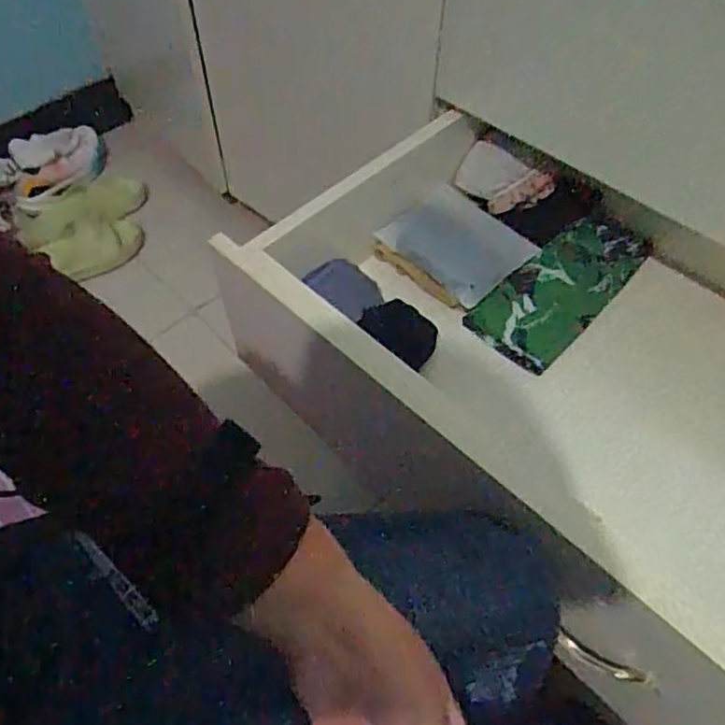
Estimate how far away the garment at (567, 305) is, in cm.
74.6
